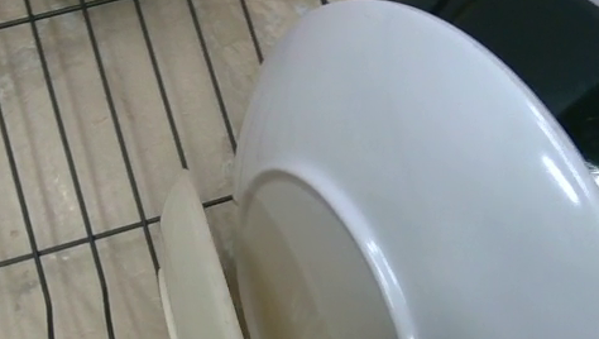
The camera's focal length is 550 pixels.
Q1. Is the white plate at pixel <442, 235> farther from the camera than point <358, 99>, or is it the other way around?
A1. point <358, 99>

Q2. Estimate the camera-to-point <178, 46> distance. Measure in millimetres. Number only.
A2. 303

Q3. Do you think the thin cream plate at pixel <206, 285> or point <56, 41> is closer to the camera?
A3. thin cream plate at pixel <206, 285>

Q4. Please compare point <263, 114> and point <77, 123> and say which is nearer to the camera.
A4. point <263, 114>

